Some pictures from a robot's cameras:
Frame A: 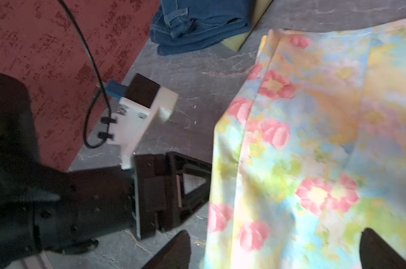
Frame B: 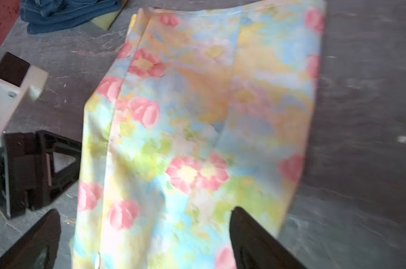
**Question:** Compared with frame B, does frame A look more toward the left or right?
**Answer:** Left

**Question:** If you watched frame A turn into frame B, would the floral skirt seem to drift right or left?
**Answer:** Left

